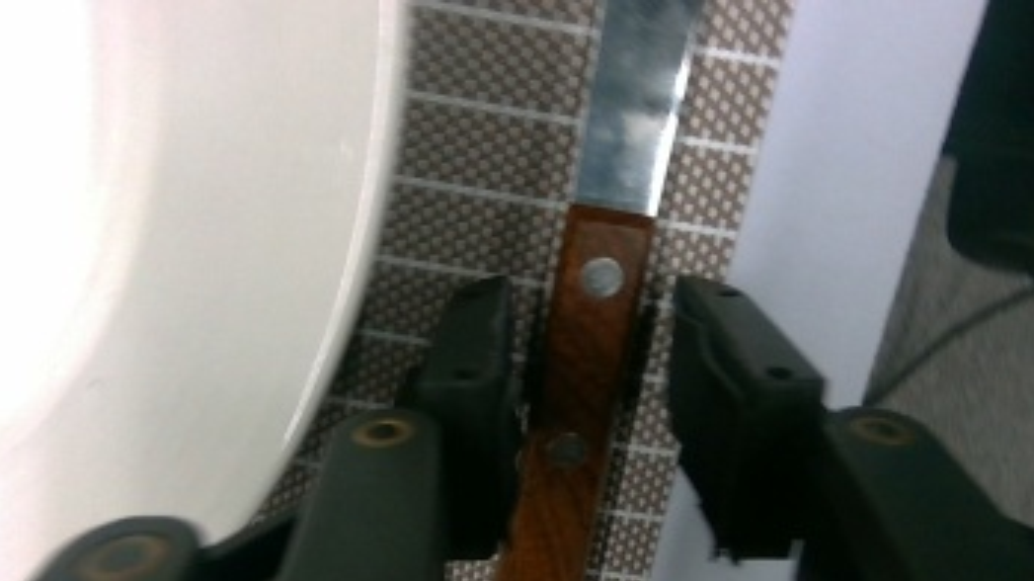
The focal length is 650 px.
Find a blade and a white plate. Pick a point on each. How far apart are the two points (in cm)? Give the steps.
Blade: pixel (647, 45), depth: about 9.7 cm
White plate: pixel (158, 146), depth: about 9.1 cm
Difference in the image plane: about 7.3 cm
Depth difference = 9.7 - 9.1 = 0.6 cm
Straight-line distance = sqrt(difference in the image plane^2 + depth difference^2) = sqrt(7.3^2 + 0.6^2) = 7.3 cm
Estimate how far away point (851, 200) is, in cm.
10.4
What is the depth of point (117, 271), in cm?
9.4
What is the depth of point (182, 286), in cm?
9.1
